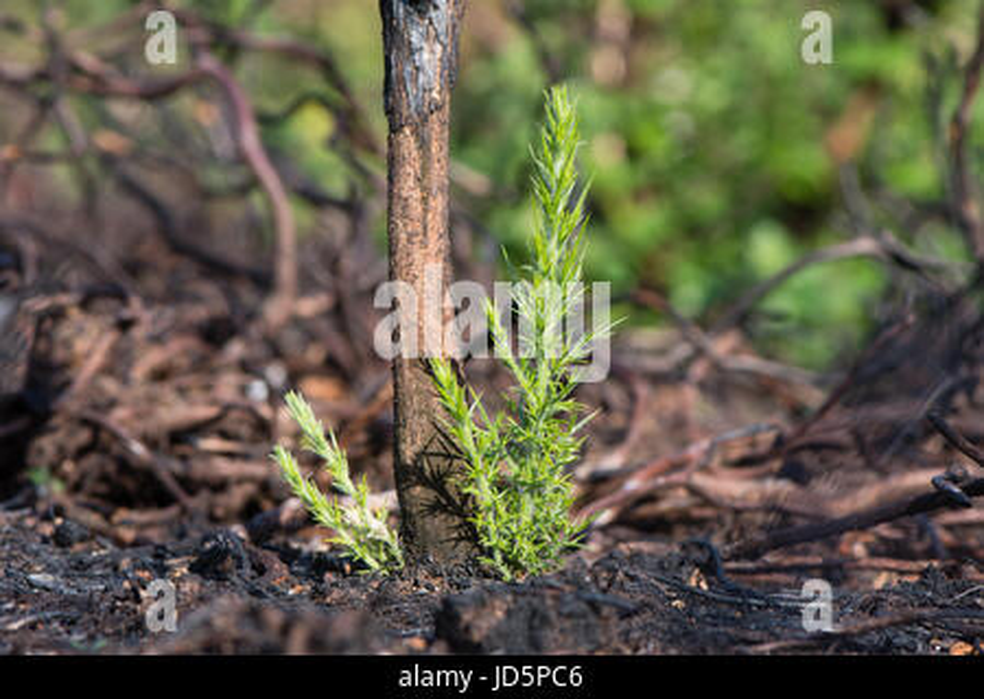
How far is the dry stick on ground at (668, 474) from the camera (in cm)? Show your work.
Edge pixels: (583, 517), (771, 422)
True size ≈ 8.1 cm
Size in the image = √((771 - 583)² + (517 - 422)²) = 211 px
Focal length ≈ 2920 px
Distance = focal length × true size / size in the image = 2920 × 8.1 / 211 = 112.1 cm
